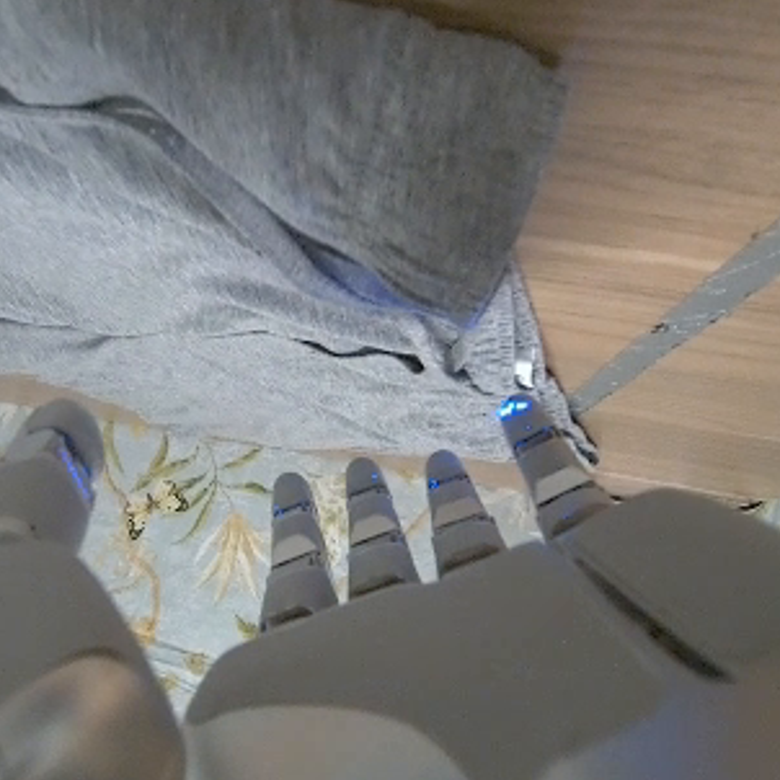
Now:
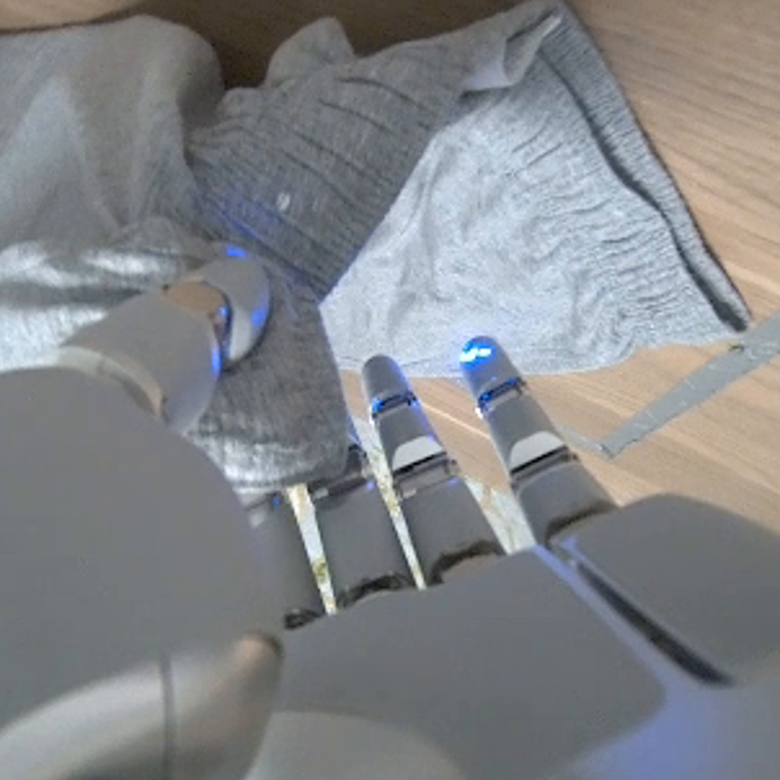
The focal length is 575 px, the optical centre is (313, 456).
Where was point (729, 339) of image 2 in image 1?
[648, 322]
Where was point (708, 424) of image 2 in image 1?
[648, 395]
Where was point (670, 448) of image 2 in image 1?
[611, 419]
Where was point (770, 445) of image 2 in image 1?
[722, 400]
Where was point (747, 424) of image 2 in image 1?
[691, 387]
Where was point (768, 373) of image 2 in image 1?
[703, 342]
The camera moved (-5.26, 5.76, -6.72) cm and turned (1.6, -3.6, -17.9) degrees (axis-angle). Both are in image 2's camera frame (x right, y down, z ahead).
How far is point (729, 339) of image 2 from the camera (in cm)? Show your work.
Same point in image 1: (648, 322)
Lens distortion: small, but non-square pixels can throw off triangulation
Estimated depth ~ 29.4 cm
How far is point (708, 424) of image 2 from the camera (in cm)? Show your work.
Same point in image 1: (648, 395)
Lens distortion: small
Without the rotation = (648, 395) rotated by (-1.6, 3.6, 17.9) degrees = (698, 525)
Parallax in y = 525 - 424 = 101 px
Pixels from centre = 525 - 456 = 69 px
Depth = (focal length * move down - pixels from centre * move ahead) / parallax = (575 * 5.76 - 69 * (-6.72)) / 101 = (3312 - (-463.68)) / 101 = 3775.68 / 101 = 37.4 cm
